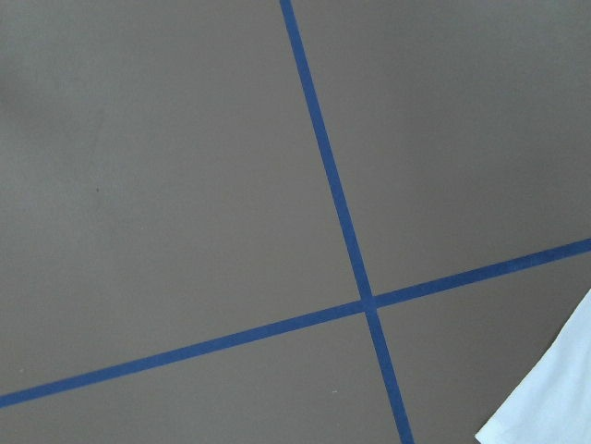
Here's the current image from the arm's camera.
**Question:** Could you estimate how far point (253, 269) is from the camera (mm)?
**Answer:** roughly 368mm

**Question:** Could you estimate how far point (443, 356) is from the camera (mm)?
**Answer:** roughly 343mm

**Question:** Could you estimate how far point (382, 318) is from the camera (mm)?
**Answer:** roughly 351mm

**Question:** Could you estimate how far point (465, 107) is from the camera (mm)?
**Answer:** roughly 364mm

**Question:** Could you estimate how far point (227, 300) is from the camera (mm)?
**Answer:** roughly 367mm

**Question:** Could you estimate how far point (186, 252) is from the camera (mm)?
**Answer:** roughly 376mm

